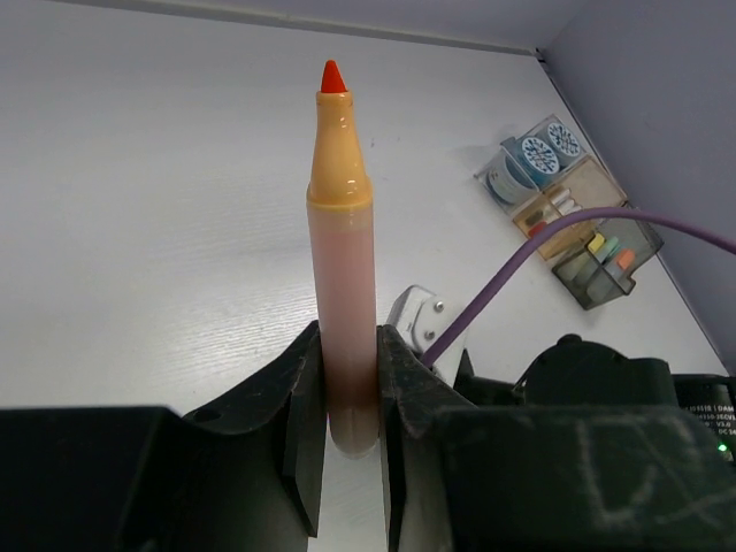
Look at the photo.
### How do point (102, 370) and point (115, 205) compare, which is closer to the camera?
Point (102, 370).

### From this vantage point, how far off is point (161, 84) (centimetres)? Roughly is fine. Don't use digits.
Forty-six centimetres.

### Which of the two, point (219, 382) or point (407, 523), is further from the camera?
Point (219, 382).

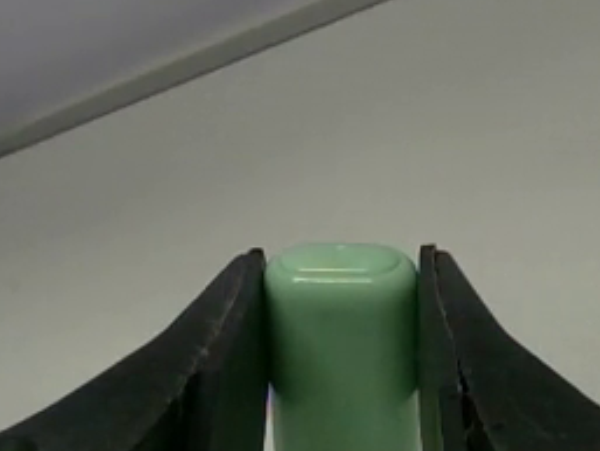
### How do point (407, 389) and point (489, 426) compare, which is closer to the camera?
Point (489, 426).

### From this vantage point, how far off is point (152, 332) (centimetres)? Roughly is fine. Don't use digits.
Sixty-two centimetres.

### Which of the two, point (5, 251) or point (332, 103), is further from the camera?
Point (5, 251).

